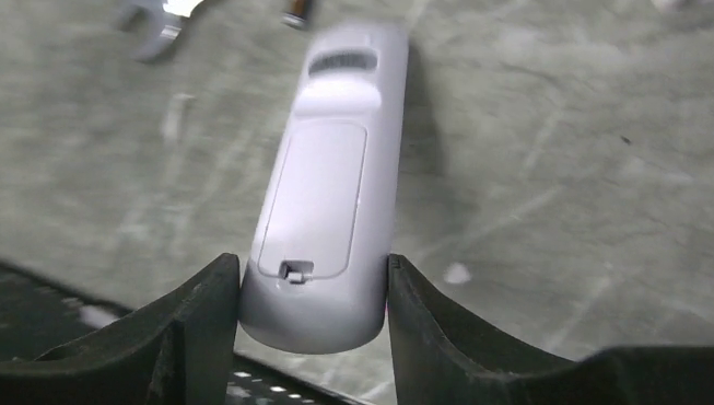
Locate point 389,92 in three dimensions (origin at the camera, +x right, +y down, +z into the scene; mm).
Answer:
(12, -40, 172)

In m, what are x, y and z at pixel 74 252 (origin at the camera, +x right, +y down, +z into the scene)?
(-0.186, 0.033, 0.301)

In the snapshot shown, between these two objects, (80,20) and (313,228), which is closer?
(313,228)

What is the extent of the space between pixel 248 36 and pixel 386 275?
167 millimetres

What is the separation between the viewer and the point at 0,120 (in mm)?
325

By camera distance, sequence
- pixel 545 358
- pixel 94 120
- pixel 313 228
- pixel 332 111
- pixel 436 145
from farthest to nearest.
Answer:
pixel 94 120 → pixel 436 145 → pixel 332 111 → pixel 313 228 → pixel 545 358

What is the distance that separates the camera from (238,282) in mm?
130

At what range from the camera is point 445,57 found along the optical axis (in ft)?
0.694

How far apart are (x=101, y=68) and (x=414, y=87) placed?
20.2 cm

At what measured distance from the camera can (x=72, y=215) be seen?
11.86 inches

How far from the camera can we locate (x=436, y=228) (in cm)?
21.5

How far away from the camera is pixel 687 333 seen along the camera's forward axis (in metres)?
0.183

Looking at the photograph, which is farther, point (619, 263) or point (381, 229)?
point (619, 263)

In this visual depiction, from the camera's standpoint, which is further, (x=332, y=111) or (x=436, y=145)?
(x=436, y=145)

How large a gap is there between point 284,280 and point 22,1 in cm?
32.0

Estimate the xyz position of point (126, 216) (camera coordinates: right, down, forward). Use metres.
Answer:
(-0.142, 0.008, 0.284)

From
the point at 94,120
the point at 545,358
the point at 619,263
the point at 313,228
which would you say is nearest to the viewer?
the point at 545,358

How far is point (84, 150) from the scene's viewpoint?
0.966 ft

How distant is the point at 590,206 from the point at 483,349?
14.0cm

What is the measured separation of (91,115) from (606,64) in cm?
28.5

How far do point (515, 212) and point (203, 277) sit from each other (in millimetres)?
137

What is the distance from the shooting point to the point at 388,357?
226mm

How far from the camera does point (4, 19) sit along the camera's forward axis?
0.320 metres
